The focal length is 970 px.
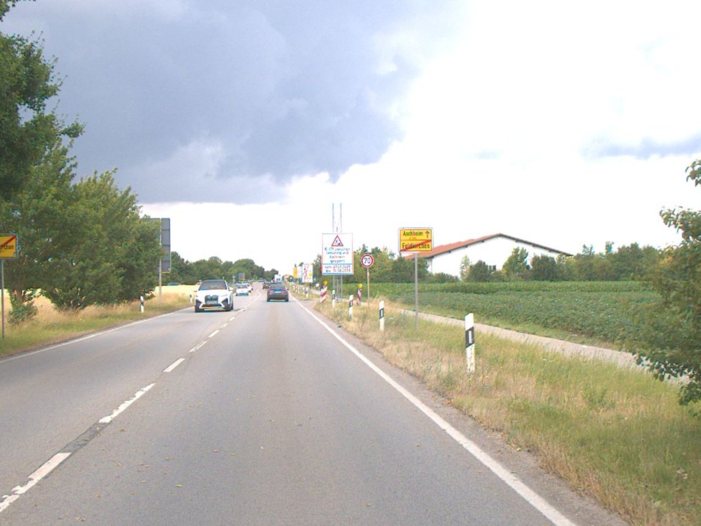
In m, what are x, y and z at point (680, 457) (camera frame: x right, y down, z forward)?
(2.61, 1.47, 7.82)

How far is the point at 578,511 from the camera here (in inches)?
263

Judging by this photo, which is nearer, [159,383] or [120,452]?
[120,452]

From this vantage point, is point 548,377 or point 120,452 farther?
point 548,377

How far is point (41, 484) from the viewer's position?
720 centimetres

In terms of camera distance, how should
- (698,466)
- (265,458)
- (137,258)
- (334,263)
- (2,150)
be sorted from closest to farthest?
(698,466), (265,458), (2,150), (137,258), (334,263)

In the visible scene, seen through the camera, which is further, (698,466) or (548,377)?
(548,377)

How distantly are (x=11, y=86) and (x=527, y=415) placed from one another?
1136cm

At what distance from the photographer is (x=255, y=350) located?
22.7 metres

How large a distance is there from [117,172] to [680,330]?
126ft

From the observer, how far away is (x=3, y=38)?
16.0 meters

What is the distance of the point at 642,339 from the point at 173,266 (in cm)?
5714

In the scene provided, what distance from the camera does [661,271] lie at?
8912 mm

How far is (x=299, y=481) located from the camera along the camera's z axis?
295 inches

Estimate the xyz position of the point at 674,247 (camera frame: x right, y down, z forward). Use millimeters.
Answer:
(2860, -126, 8743)

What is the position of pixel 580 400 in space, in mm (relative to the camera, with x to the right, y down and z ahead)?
(2936, 1672, 12552)

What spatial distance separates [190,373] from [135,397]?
11.9 feet

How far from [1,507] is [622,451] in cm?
487

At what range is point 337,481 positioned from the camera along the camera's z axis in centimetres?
750

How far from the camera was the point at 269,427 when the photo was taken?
1039cm

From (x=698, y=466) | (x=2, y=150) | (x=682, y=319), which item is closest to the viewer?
(x=698, y=466)

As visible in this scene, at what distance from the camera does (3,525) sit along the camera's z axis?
5990 millimetres

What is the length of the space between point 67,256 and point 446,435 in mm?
35688
